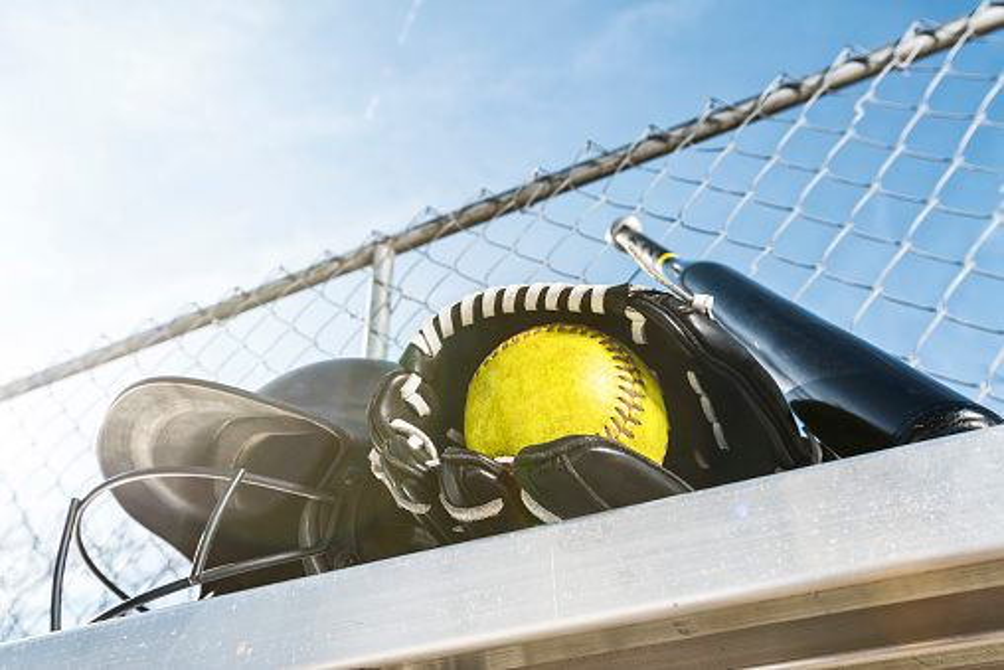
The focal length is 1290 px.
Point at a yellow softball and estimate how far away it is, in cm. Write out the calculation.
Location: (564, 394)
Opposite edges: (467, 392), (661, 394)
Size in the image = sqrt((661 - 467)^2 + (394 - 392)^2) = 194 px
Actual size ≈ 9.4 cm
Depth = focal length * actual size / size in the image = 1290 * 9.4 / 194 = 62.5 cm
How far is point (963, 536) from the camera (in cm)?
46.4
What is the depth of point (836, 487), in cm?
48.3
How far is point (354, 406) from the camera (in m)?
0.82
